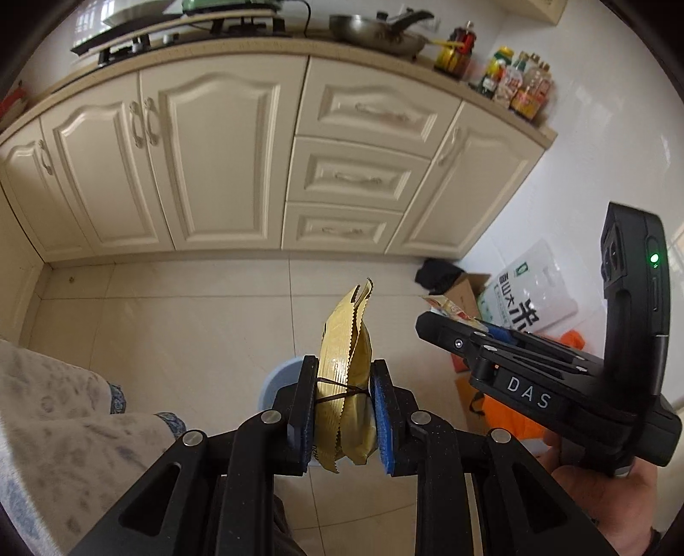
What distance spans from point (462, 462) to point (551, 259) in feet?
2.951

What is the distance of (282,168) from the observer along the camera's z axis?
0.703 meters

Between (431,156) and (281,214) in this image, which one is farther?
(281,214)

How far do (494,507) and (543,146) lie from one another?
3.534 feet

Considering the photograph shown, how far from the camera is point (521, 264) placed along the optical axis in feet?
2.573

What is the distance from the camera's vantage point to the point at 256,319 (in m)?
0.874

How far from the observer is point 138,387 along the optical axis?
0.648m

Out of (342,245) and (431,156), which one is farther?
(342,245)

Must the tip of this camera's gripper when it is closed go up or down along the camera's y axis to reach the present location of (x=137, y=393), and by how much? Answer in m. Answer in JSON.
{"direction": "down", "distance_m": 0.249}

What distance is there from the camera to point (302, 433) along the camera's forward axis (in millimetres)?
73

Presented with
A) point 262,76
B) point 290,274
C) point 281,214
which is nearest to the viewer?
point 262,76

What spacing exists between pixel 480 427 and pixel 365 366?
0.991 m

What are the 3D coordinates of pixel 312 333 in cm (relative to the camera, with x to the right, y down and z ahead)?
(-9.6, 10.3, 89.7)

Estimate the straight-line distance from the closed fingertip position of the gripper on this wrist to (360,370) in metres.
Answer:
0.029

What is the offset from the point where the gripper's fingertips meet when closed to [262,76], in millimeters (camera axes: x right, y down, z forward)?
(-182, -558, 316)

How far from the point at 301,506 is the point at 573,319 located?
38.04 inches

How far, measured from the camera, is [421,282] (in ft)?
3.700

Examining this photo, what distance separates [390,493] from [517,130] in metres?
1.203

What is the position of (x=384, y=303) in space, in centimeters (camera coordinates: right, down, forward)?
(16.4, 0.1, 103.4)

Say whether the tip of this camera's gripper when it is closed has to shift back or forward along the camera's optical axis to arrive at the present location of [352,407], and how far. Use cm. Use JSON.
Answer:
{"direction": "back", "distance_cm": 3.5}

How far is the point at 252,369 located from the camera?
78.7 cm

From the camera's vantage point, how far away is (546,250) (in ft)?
2.266

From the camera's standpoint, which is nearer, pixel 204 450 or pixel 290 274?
pixel 204 450

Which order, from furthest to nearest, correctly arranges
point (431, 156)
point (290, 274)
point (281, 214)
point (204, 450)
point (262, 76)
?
point (290, 274) > point (281, 214) > point (431, 156) > point (262, 76) > point (204, 450)

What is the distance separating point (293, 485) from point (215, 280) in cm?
73.0

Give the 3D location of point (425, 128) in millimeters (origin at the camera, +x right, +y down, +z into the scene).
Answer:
(234, -486, 624)

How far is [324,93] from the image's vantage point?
20.25 inches
